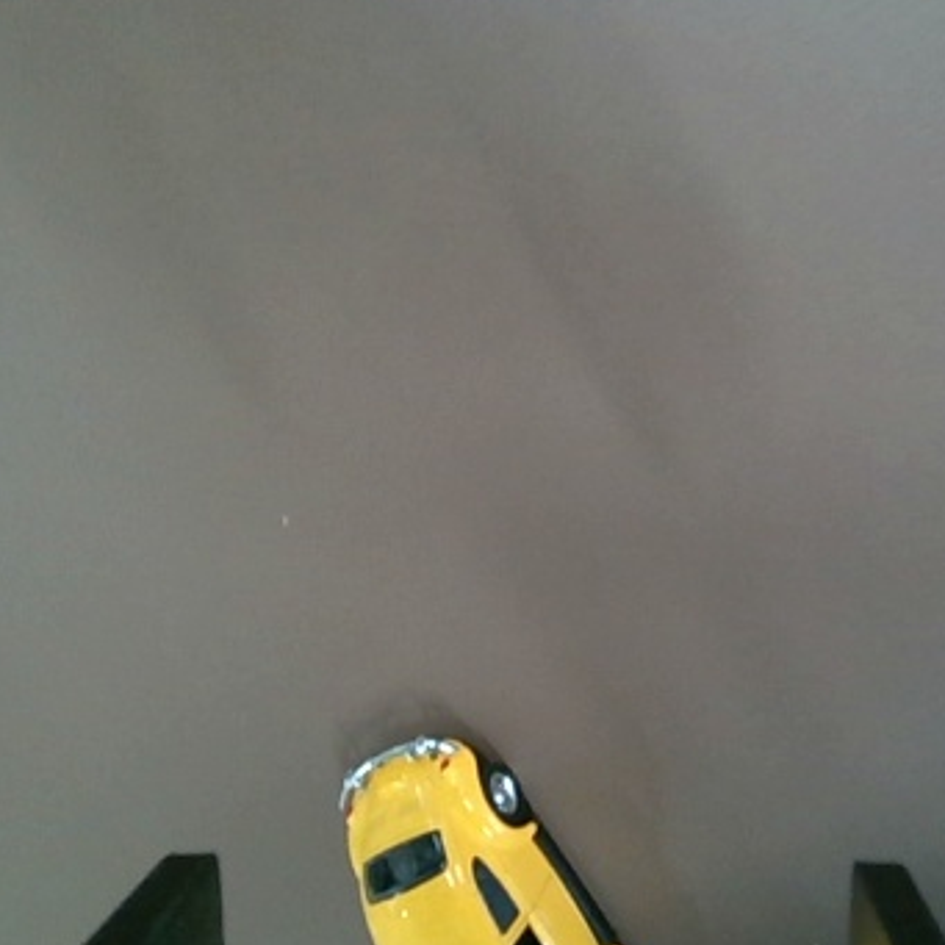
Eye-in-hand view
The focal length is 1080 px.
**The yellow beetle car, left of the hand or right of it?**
Left

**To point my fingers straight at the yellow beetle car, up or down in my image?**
Down

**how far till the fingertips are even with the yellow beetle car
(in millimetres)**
90 millimeters

